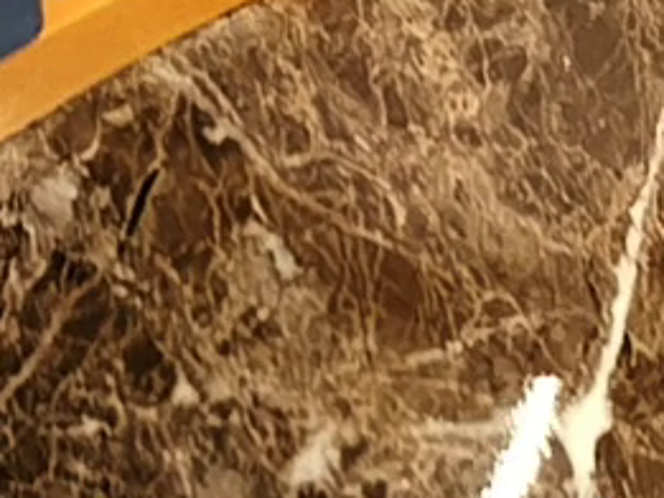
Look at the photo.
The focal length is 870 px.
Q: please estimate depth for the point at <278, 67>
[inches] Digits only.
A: 8.2
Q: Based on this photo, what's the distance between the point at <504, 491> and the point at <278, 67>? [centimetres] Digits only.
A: 11.3
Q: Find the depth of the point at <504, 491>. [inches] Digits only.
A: 7.5
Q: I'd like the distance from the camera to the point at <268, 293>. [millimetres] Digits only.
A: 190
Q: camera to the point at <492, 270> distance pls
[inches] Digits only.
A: 8.1
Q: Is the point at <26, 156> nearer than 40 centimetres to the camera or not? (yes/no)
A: Yes.
